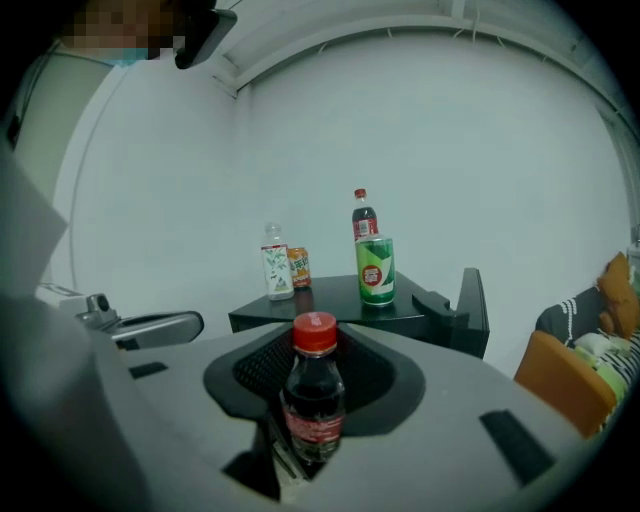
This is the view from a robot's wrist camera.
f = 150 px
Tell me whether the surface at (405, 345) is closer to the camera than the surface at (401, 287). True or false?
True

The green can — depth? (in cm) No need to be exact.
23 centimetres from the camera.

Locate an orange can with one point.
(298, 267)

